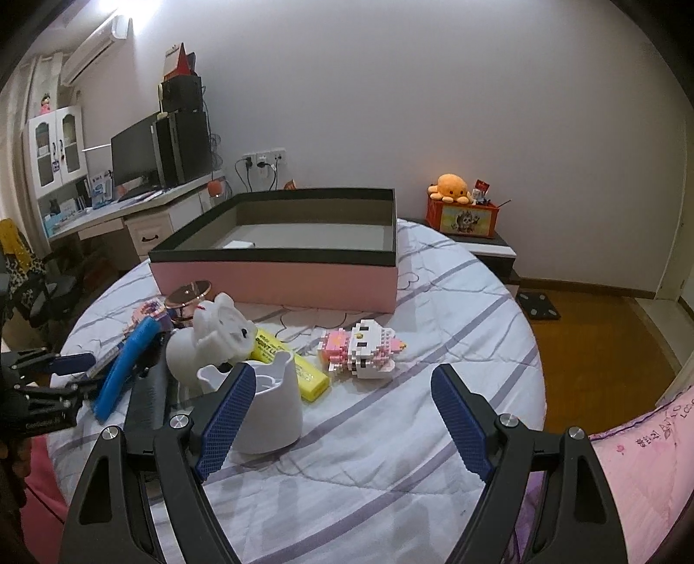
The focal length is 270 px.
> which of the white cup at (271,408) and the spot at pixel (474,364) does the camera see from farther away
spot at pixel (474,364)
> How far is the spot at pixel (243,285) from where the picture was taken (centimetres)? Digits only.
24.7
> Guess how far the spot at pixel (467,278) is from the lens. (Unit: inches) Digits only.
10.7
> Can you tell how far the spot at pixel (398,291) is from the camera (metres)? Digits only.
0.260
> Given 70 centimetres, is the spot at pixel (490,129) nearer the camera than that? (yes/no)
no
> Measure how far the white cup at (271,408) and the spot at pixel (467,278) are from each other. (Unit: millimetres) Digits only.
242
